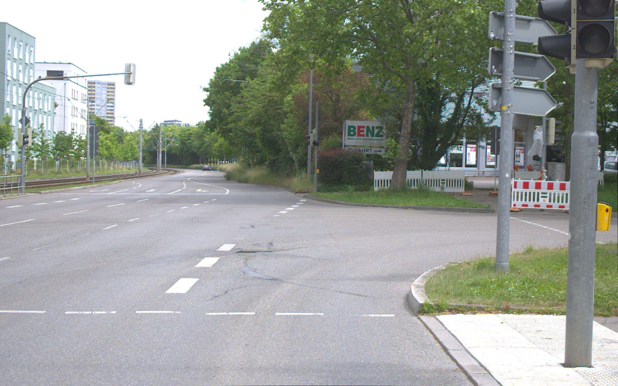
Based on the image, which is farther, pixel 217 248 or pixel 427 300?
pixel 217 248

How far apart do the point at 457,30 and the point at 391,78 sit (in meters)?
9.65

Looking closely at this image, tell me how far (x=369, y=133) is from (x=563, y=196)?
19.9 m

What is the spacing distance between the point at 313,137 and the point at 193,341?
49735 millimetres

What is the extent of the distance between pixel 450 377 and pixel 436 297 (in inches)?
145

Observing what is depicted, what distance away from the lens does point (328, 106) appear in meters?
51.4

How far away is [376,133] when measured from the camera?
55271 mm

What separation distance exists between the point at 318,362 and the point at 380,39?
39.7 metres

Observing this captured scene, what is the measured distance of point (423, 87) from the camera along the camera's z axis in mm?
46911

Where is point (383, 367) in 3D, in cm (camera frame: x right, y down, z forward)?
(60, 137, 855)

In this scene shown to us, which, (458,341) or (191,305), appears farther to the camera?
(191,305)

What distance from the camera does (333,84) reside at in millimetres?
50910

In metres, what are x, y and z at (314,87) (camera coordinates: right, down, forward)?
(0.42, -5.63, 61.22)

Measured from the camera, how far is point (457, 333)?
32.9 ft

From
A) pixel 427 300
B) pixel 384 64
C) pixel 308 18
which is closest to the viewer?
pixel 427 300

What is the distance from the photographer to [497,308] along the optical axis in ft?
36.4

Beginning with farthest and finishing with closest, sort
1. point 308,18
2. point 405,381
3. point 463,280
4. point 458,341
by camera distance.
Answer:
point 308,18 > point 463,280 > point 458,341 > point 405,381

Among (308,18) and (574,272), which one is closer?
(574,272)

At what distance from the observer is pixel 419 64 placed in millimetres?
46906

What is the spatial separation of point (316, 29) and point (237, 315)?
32314mm

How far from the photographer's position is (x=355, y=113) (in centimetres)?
5922

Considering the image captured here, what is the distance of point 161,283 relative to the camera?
13703 millimetres

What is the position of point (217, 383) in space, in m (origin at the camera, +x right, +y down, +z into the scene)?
(-0.64, 1.38, 7.85)
